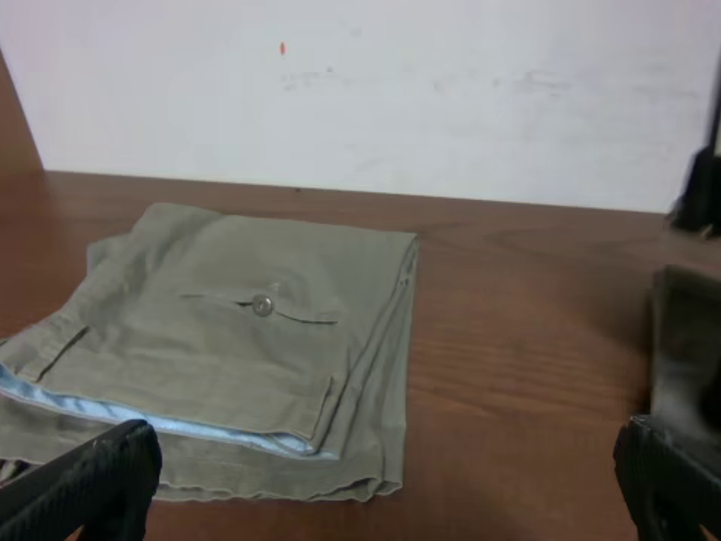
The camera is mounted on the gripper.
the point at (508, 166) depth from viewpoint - 56.5 centimetres
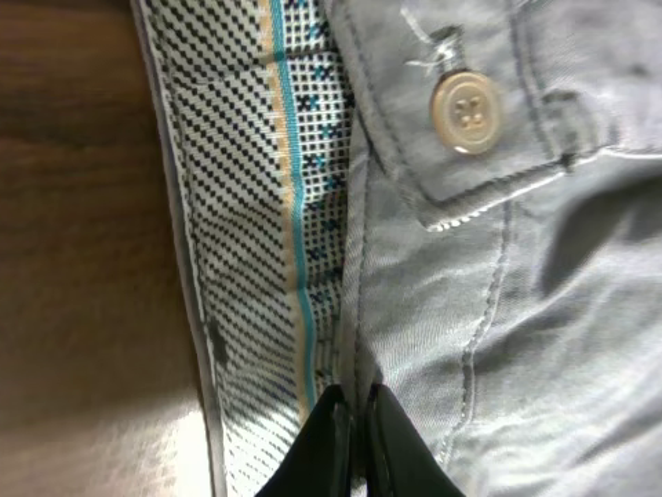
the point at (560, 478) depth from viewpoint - 15.6 centimetres
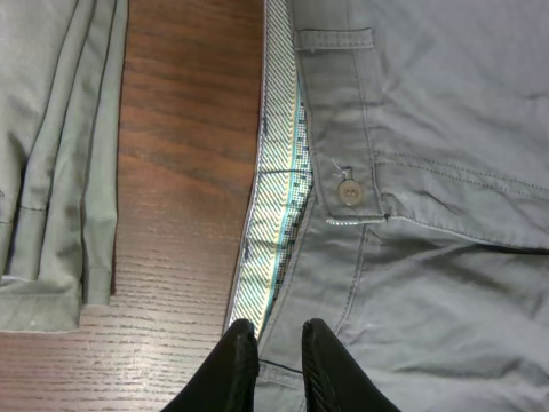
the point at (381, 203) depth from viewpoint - 22.8 centimetres
